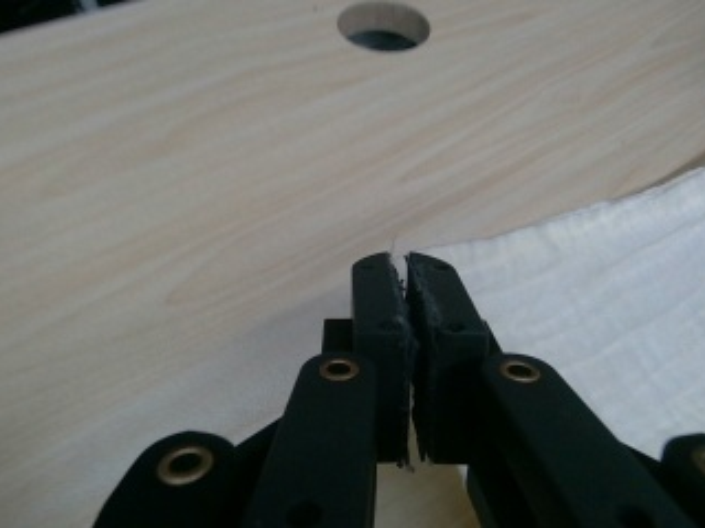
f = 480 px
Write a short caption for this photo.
Black gripper over a wooden surface and white cloth
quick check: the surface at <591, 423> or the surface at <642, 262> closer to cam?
the surface at <591, 423>
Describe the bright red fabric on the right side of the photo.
The fabric is white, not red.
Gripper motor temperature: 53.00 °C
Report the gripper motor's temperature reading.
53.00 °C
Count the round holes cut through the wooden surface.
One
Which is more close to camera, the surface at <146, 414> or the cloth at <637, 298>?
the surface at <146, 414>
